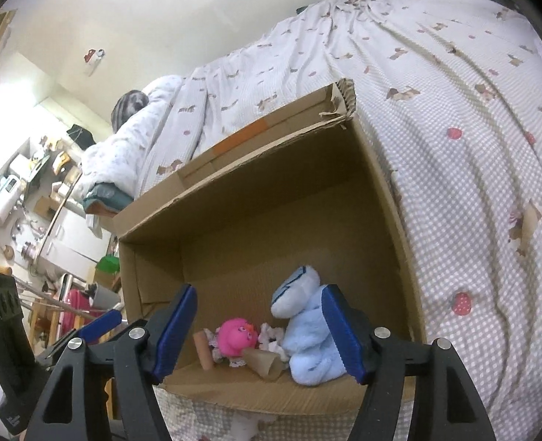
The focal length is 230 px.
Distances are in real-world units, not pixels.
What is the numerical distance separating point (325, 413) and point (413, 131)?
0.344 m

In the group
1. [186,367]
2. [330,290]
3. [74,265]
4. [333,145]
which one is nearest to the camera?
[330,290]

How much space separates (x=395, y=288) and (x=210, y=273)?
242 mm

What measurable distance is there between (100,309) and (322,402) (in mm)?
2071

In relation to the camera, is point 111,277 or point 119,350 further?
point 111,277

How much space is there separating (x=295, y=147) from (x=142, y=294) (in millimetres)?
263

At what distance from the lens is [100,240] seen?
2307 millimetres

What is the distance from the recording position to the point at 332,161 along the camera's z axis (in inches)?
7.60

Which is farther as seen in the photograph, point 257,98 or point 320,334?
point 257,98

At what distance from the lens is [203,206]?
231mm

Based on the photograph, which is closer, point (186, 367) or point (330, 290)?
point (330, 290)

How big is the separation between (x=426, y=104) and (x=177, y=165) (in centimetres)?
66.9

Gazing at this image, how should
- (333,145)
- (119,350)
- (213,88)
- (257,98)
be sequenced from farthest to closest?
(213,88)
(257,98)
(333,145)
(119,350)

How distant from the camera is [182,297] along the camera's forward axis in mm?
95

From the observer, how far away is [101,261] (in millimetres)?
1785

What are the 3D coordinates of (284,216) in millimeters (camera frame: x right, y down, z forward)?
(16, -4, 272)

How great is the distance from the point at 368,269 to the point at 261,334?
139 millimetres

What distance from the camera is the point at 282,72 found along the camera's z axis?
0.672 meters

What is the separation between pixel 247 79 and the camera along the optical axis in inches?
32.19

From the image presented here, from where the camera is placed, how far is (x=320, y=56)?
0.587 m

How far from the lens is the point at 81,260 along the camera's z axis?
1956mm

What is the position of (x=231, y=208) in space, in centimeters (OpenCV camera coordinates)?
(-4.4, -1.4, 25.2)

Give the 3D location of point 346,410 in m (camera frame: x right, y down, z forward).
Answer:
(0.054, 0.128, 0.107)
